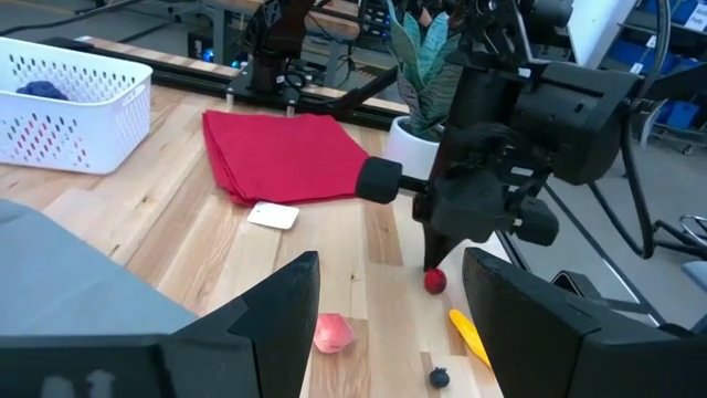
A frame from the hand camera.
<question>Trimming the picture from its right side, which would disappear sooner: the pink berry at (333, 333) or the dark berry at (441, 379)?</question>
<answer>the dark berry</answer>
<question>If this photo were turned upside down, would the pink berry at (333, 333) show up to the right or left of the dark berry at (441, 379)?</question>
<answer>right</answer>
